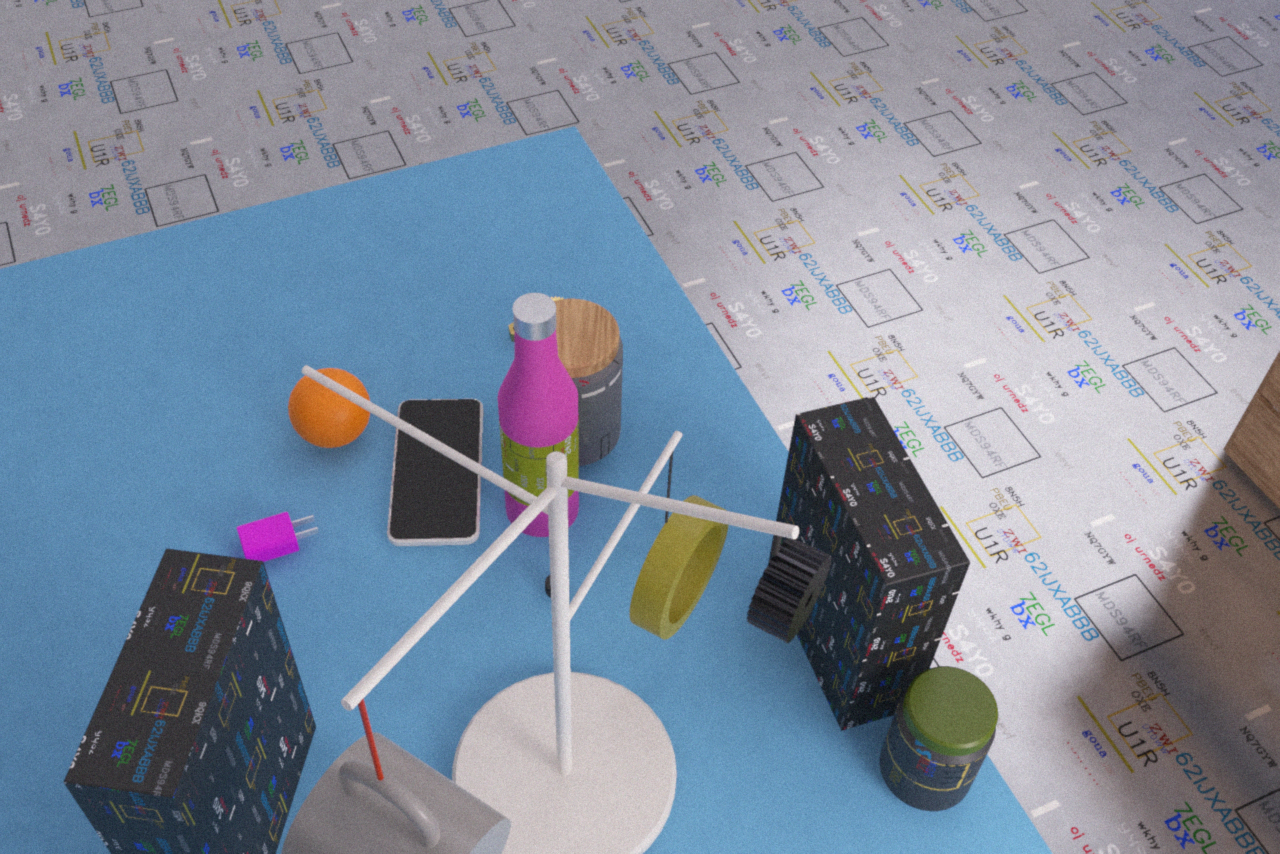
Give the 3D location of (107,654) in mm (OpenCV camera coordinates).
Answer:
(-399, 170, 1010)

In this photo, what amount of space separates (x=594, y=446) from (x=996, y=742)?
3.572ft

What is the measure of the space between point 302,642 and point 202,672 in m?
0.26

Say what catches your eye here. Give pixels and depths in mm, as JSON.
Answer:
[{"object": "gear", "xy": [788, 589], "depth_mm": 628}, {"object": "jar", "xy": [939, 738], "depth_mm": 879}]

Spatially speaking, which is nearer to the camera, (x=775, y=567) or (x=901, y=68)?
(x=775, y=567)

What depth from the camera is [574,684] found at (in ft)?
3.25

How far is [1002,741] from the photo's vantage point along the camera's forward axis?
1949mm

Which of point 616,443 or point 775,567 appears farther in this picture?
point 616,443

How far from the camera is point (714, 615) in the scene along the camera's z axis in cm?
104.9

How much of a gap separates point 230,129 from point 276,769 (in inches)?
85.34

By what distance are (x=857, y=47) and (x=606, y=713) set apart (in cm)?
239.2

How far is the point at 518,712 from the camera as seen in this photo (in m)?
0.97

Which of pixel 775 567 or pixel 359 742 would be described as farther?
pixel 359 742

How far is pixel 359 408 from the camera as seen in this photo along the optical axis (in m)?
1.11

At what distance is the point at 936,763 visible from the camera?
892 millimetres

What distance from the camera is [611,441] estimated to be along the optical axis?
113.4 cm

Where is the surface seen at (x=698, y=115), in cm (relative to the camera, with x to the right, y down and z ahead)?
(12.5, -66.4, 287.5)

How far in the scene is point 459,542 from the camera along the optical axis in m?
1.08
